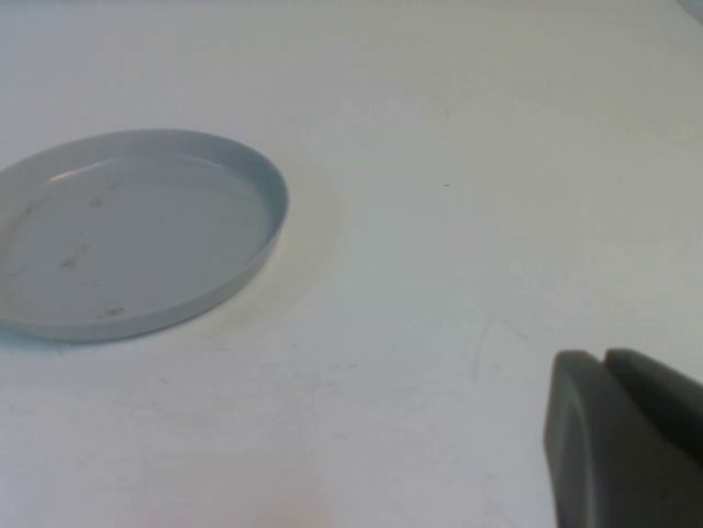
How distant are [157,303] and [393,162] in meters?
0.208

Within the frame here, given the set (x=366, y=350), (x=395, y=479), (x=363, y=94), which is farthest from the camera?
(x=363, y=94)

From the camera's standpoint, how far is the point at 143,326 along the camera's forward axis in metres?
0.345

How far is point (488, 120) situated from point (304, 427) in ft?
1.083

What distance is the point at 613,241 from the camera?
413mm

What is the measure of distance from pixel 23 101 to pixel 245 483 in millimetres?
430

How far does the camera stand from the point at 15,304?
36.5 cm

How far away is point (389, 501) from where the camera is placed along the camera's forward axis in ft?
0.907

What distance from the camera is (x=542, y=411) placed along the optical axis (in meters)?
0.312

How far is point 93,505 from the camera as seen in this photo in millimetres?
275

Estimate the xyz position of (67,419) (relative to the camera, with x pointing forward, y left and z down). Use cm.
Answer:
(30.8, 12.9, 6.5)

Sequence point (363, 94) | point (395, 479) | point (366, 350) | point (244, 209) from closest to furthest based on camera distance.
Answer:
1. point (395, 479)
2. point (366, 350)
3. point (244, 209)
4. point (363, 94)

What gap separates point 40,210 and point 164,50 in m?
0.282

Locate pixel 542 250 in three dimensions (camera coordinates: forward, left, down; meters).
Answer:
(0.406, -0.117, -0.017)

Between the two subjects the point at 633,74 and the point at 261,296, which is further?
the point at 633,74

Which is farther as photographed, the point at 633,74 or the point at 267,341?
the point at 633,74

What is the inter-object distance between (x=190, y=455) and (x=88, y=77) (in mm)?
432

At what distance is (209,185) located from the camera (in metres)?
0.456

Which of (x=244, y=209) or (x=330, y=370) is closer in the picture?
(x=330, y=370)

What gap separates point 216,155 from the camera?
1.544 ft

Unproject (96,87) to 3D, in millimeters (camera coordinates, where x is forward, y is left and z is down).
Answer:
(583, 220, -166)

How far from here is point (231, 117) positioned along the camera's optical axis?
54.1 cm

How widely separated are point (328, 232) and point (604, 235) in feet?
0.563
